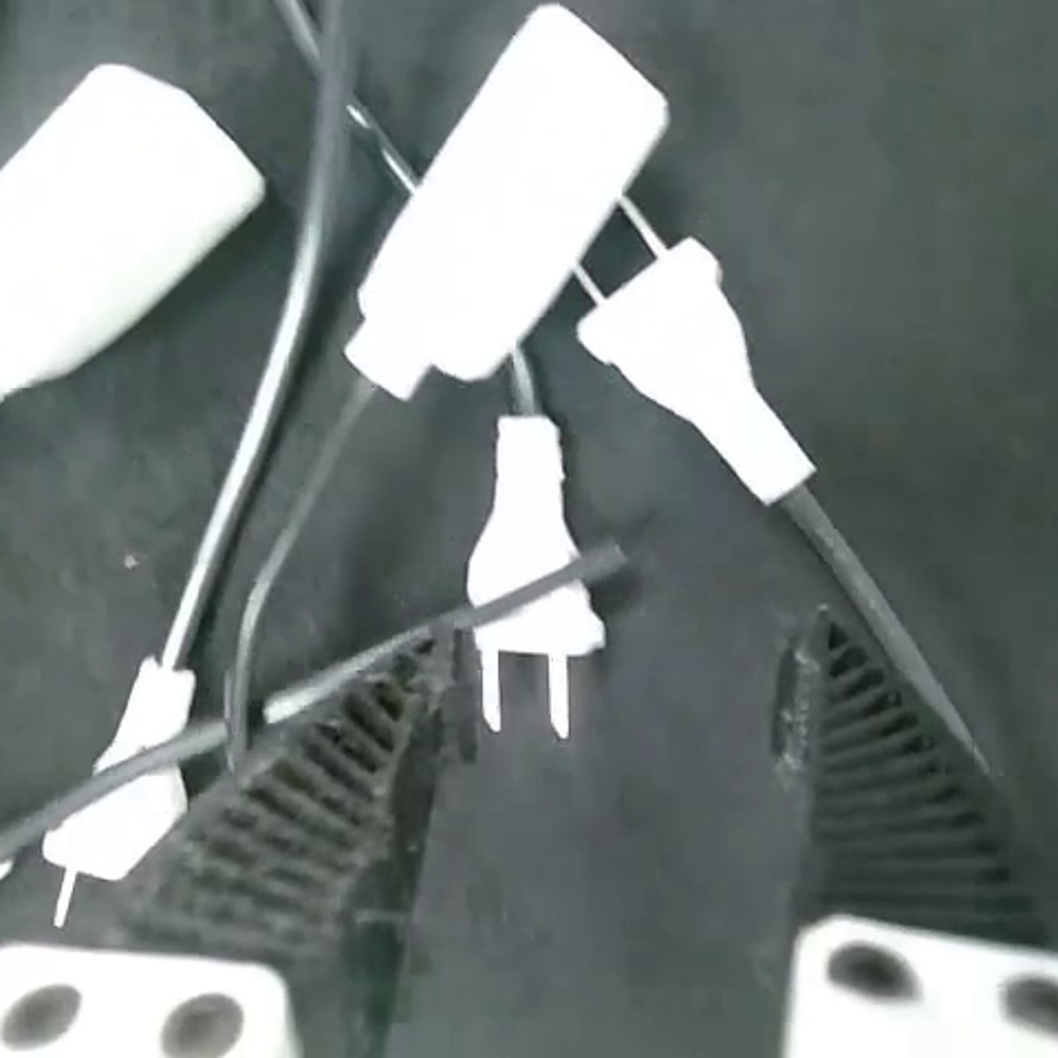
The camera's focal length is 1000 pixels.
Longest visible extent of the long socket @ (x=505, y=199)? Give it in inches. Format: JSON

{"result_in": 2.0}

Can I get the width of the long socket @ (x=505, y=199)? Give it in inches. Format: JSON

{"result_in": 1.0}

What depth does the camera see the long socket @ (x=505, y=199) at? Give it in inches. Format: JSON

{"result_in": 5.6}

